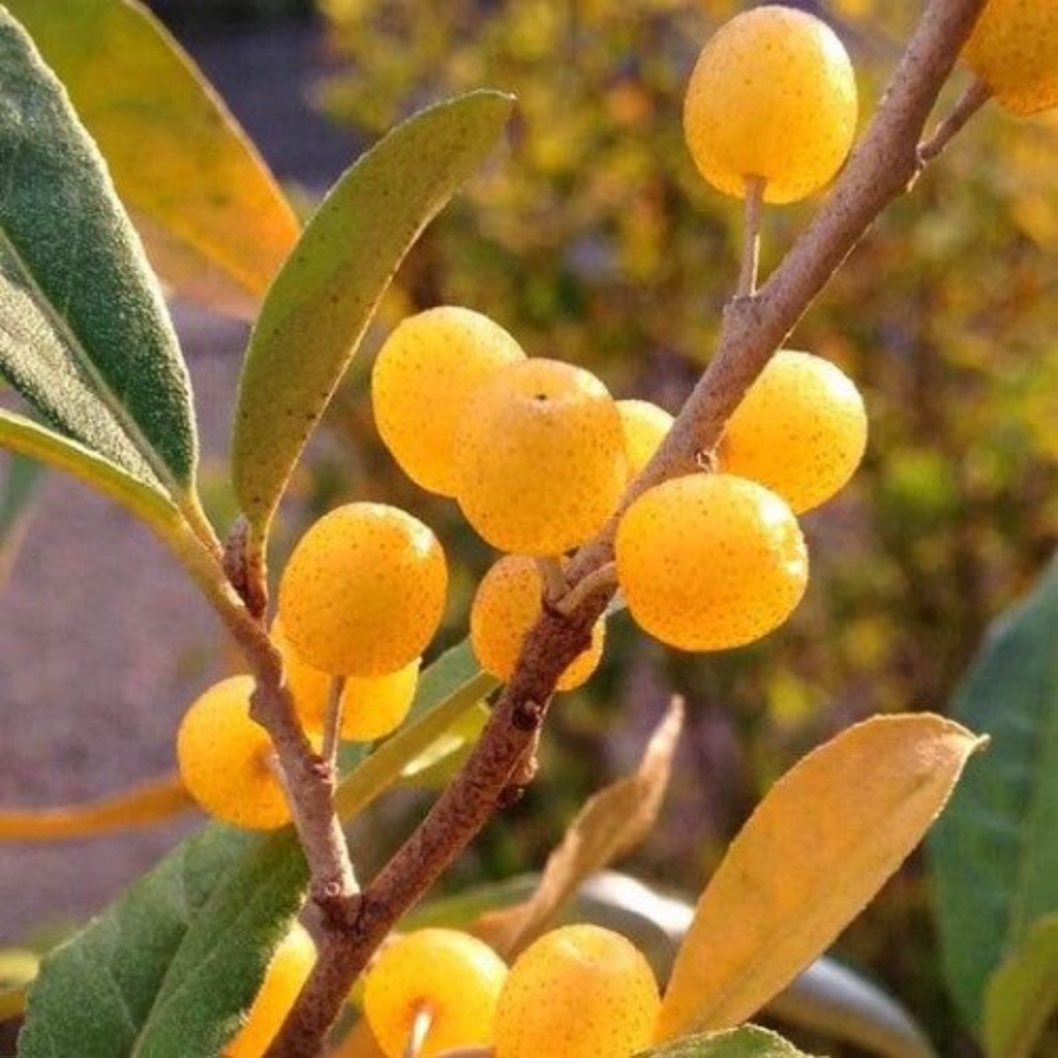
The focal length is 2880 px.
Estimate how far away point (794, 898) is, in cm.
13.5
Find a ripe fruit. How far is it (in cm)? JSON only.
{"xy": [771, 104], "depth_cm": 12.3}
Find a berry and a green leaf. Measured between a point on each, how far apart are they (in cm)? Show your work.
Berry: at (540, 458), depth ≈ 11.7 cm
Green leaf: at (343, 286), depth ≈ 12.8 cm
Difference across the image ≈ 1.2 cm
Depth difference = 12.8 - 11.7 = 1.1 cm
Distance = √(difference across the image² + depth difference²) = √(1.2² + 1.1²) = 1.6 cm
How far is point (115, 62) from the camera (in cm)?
17.4
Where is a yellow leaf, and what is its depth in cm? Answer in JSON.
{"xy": [809, 866], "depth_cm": 13.4}
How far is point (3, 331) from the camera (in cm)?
12.8
